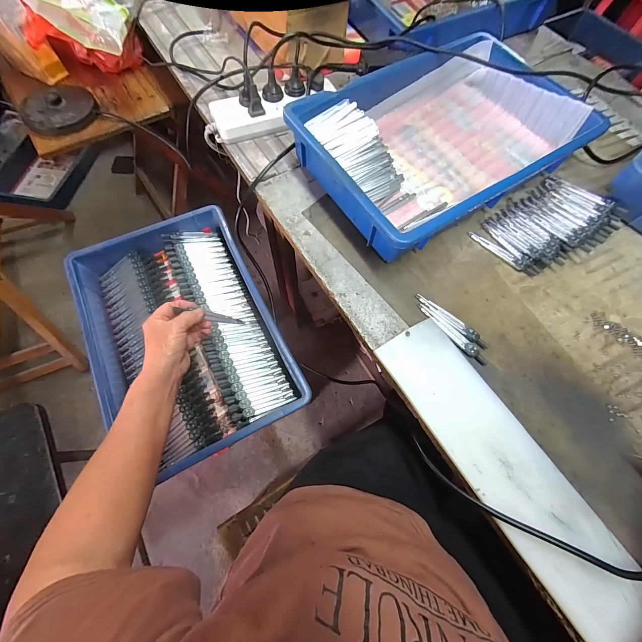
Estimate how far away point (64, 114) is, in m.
0.610
